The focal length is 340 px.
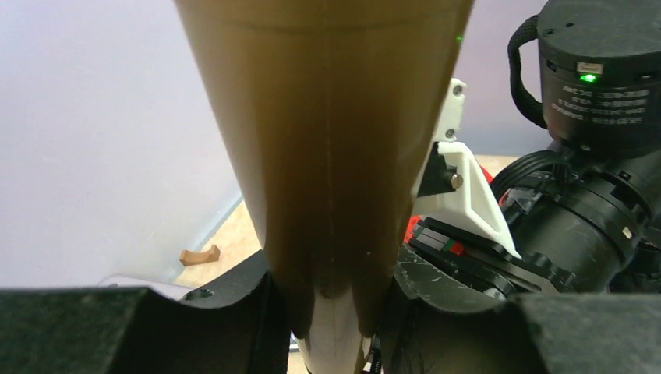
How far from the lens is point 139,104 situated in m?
0.608

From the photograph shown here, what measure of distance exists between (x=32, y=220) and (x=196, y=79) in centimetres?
38.8

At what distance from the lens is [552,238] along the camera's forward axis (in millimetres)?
146

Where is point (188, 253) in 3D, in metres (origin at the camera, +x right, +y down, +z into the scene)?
(-0.308, 0.139, 0.700)

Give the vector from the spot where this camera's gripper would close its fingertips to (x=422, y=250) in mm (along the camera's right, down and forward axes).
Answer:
(40, 10, 5)

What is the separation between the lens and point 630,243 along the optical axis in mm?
148

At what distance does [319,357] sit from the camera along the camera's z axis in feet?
0.369

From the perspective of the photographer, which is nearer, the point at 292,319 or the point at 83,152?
the point at 292,319

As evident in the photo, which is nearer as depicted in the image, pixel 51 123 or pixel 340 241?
pixel 340 241

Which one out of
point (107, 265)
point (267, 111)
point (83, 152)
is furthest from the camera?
point (107, 265)

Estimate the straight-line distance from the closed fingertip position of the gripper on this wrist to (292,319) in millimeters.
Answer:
55

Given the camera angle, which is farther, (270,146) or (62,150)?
(62,150)

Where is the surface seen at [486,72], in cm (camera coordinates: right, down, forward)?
(31.3, -24.0, 69.8)

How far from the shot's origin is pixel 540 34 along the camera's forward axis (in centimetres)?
12.4

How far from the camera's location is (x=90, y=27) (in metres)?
0.524

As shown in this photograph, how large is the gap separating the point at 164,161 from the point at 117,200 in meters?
0.116

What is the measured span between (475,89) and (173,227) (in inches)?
27.91

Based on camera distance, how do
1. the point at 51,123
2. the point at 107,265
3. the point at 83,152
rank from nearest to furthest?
the point at 51,123, the point at 83,152, the point at 107,265

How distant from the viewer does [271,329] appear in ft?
0.278

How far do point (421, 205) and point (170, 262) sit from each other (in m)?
0.705

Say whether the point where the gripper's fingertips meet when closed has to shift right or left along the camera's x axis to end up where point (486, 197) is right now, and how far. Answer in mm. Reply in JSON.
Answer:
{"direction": "right", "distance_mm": 57}

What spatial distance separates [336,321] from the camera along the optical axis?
93mm

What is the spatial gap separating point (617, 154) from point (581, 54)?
59 millimetres

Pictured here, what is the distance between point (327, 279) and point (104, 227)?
25.23 inches

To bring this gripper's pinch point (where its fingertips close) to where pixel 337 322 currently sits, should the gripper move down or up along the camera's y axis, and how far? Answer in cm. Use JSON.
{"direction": "down", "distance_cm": 1.8}

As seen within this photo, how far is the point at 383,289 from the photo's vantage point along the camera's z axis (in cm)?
9.1

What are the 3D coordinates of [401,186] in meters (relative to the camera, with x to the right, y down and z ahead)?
(0.012, 0.000, 0.063)
